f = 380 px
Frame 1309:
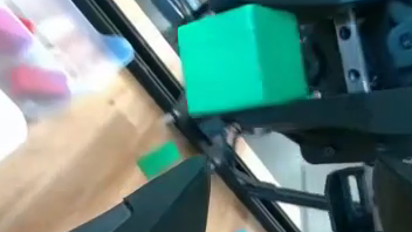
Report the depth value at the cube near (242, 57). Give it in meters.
0.129 metres
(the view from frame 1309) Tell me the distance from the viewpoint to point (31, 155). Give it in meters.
0.403 metres
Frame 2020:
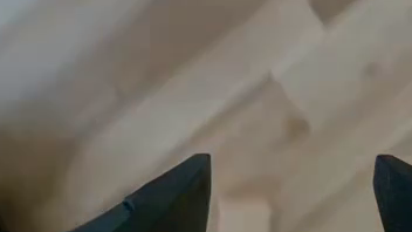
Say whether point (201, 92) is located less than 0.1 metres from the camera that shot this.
no
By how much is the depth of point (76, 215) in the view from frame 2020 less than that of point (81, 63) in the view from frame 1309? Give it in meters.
0.294 metres
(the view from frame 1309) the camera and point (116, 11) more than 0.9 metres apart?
no
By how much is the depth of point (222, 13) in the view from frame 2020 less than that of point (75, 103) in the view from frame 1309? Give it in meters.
0.285 metres
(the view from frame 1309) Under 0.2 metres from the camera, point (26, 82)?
no
